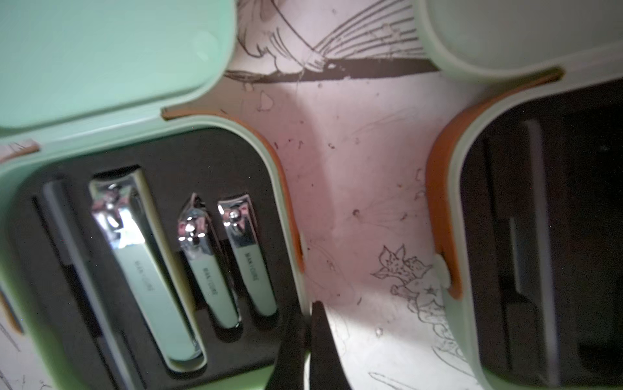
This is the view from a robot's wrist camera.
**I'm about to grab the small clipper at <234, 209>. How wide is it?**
0.010 metres.

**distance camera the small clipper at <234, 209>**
0.081 metres.

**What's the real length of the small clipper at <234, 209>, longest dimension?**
0.048 metres.

